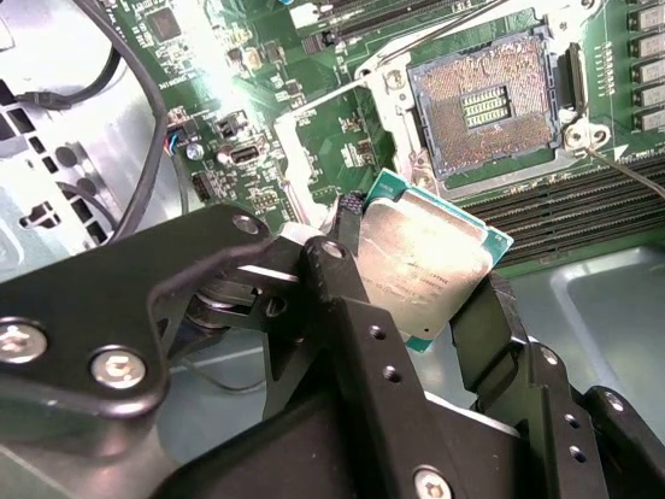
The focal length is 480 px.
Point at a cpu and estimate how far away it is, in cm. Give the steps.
Pixel: (424, 264)
Edge pixels: (363, 211), (468, 298)
Size in pixels = sqrt((468 - 363)**2 + (298 - 211)**2) = 136 px
True size ~ 4.3 cm
Distance from the camera = focal length * true size / size in pixels = 480 * 4.3 / 136 = 15.2 cm
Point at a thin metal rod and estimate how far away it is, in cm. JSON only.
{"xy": [639, 177], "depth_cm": 18.8}
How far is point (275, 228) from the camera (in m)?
0.243
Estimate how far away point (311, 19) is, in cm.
19.4
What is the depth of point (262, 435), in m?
0.068
